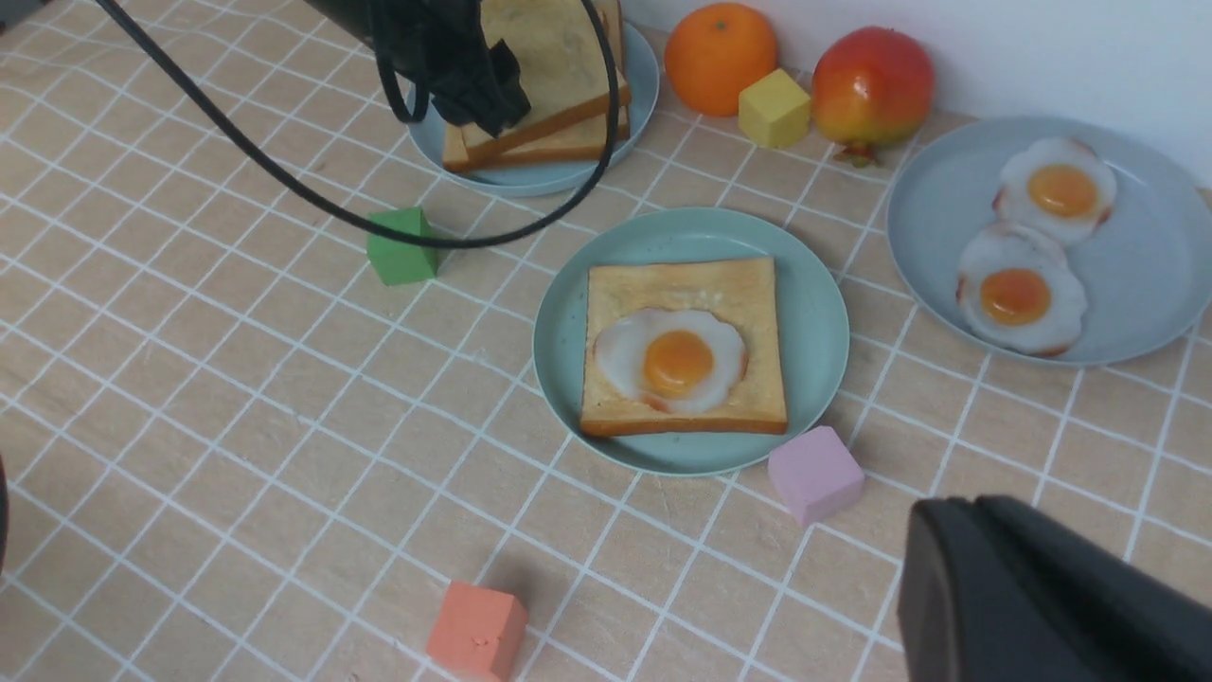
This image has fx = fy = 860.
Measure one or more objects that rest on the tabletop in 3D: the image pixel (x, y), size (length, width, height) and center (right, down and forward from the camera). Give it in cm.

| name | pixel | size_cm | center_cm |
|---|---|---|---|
| pink block | [813, 473] | [3.9, 3.7, 3.5] | [10.9, 7.5, 45.2] |
| yellow block | [775, 111] | [3.6, 3.6, 3.6] | [11.5, -15.3, 59.3] |

